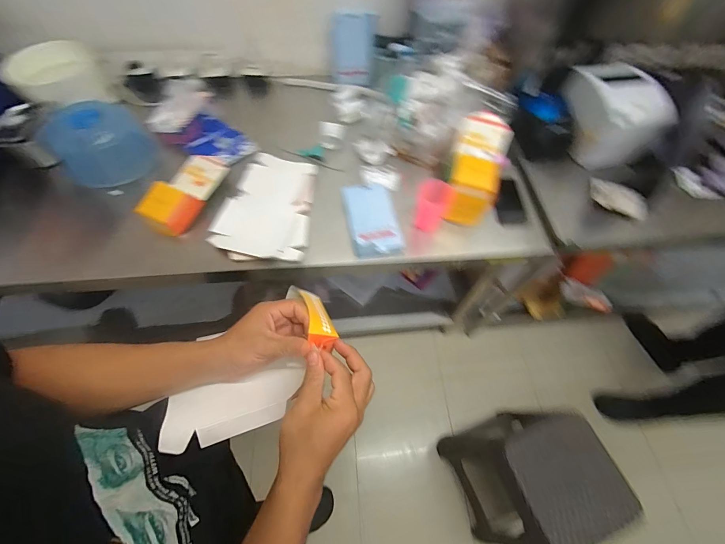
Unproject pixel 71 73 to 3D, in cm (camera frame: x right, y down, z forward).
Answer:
(-90.4, -61.6, 98.4)

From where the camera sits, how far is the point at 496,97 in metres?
0.91

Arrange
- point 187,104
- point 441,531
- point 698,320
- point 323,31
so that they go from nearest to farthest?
point 187,104
point 323,31
point 441,531
point 698,320

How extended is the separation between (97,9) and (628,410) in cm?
240.2

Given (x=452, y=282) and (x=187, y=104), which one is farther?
(x=452, y=282)

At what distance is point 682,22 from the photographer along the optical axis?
4.153 ft

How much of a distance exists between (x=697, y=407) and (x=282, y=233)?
159.1 cm

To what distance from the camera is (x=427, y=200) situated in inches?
30.54

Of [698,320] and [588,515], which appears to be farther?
[698,320]

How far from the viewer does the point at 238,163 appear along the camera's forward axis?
0.89m

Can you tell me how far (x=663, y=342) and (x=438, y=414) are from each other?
104.3 centimetres

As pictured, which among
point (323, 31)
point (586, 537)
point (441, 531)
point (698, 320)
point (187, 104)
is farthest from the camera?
point (698, 320)

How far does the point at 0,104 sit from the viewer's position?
2.751 ft

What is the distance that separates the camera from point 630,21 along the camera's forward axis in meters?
1.13

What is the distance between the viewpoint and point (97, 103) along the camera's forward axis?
82.8 centimetres

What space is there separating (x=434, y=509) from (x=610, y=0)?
1.88 meters

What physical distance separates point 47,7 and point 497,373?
6.739 ft

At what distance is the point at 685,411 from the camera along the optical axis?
118.5 centimetres

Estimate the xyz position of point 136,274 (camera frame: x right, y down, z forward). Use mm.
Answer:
(-520, 5, 727)

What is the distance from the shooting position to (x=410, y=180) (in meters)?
0.84

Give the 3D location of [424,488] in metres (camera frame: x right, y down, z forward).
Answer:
(0.247, 0.858, 1.258)

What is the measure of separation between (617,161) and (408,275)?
0.79m

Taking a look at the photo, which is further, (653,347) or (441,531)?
(653,347)
